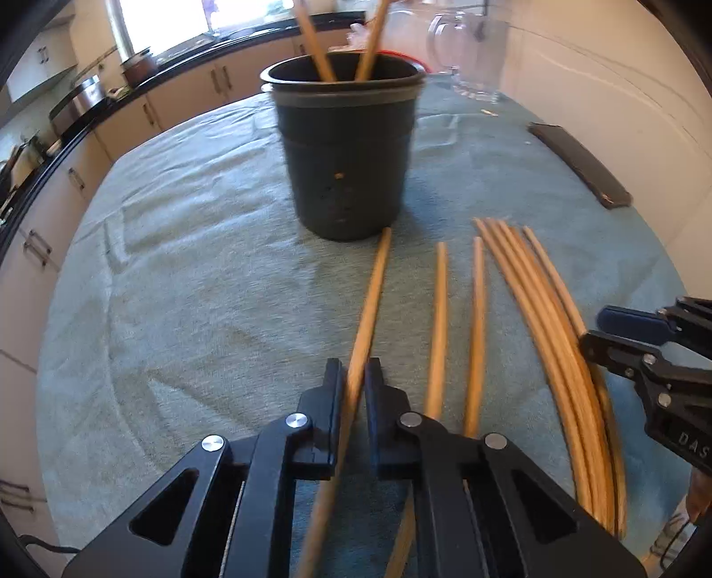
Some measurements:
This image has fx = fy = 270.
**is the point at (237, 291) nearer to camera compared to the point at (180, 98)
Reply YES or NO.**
YES

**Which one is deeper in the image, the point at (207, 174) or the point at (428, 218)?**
the point at (207, 174)

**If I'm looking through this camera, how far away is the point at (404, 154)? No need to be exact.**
13 centimeters

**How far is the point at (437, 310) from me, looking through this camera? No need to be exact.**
14 centimeters

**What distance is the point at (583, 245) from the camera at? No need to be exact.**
16 centimeters

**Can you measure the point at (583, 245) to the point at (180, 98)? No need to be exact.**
148 centimeters

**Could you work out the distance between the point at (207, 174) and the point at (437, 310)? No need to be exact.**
24 centimeters

